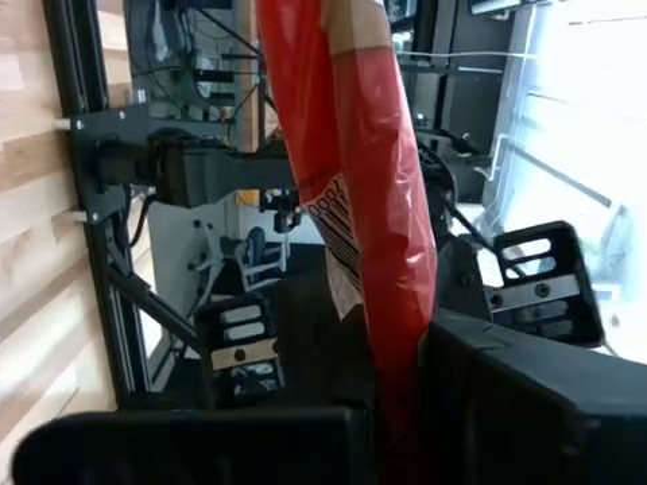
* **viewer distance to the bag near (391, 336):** 3.3 in
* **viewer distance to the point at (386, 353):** 3.2 in
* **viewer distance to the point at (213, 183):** 21.0 in
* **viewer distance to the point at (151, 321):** 28.4 in
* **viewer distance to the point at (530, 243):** 8.1 in
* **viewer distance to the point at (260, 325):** 8.7 in
